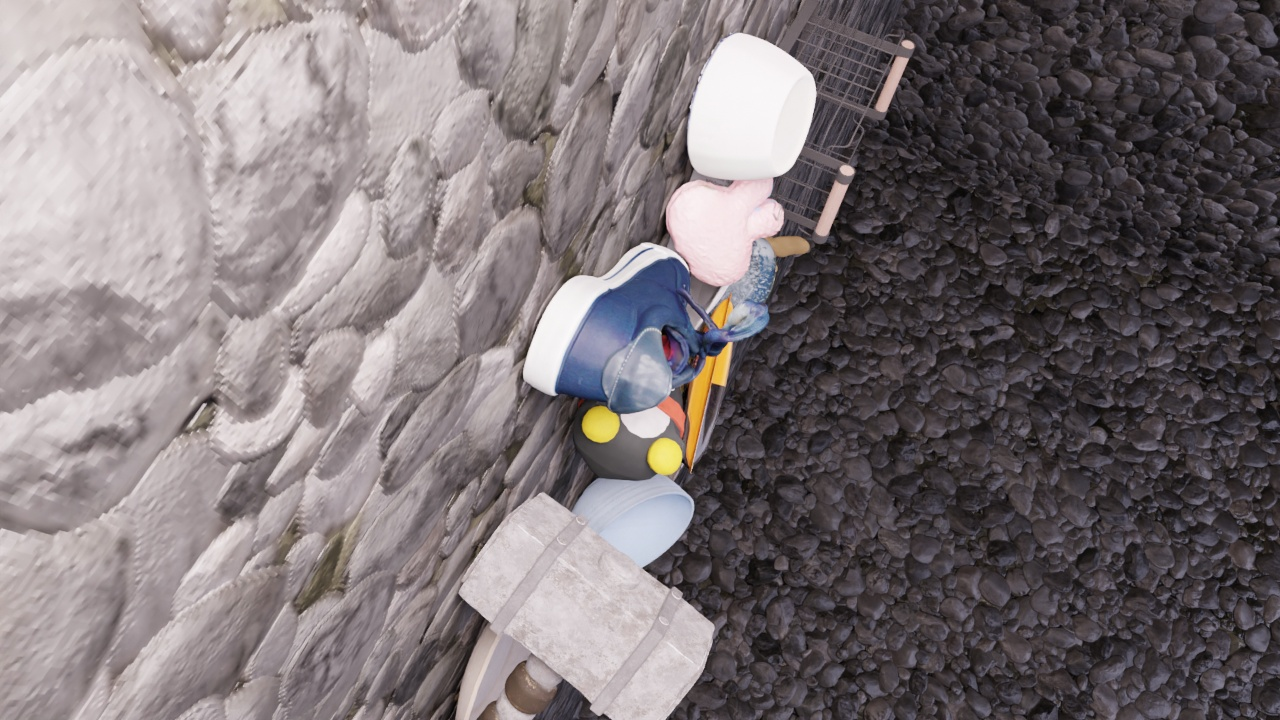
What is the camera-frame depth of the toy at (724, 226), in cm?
80.4
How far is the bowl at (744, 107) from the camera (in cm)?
73.0
